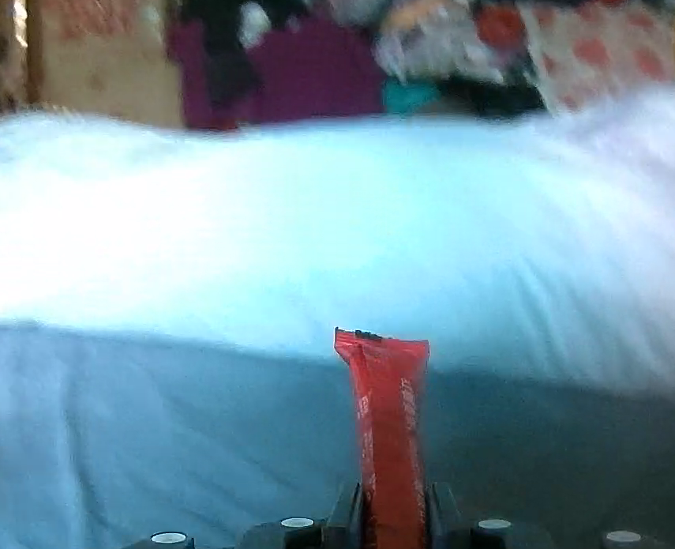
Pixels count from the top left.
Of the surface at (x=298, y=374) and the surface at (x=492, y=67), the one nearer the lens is the surface at (x=298, y=374).
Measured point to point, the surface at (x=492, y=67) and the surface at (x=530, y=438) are one thousand three hundred ninety-seven millimetres apart.
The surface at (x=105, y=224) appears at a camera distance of five hundred seventy-three millimetres.
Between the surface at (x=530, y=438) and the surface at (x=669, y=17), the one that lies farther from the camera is the surface at (x=669, y=17).
